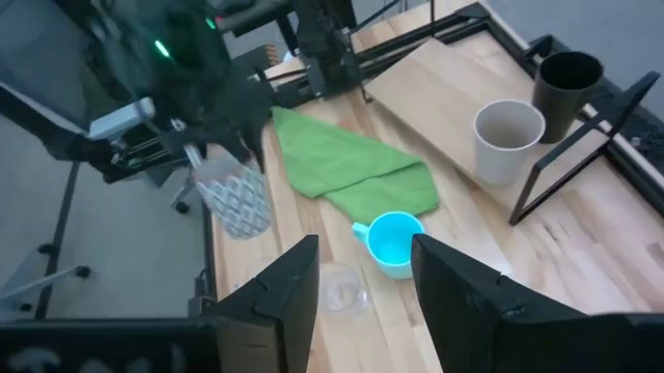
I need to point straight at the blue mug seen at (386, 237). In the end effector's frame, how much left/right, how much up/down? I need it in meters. right: 0.074 m, down: 0.210 m
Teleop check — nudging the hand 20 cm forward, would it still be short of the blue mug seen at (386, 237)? yes
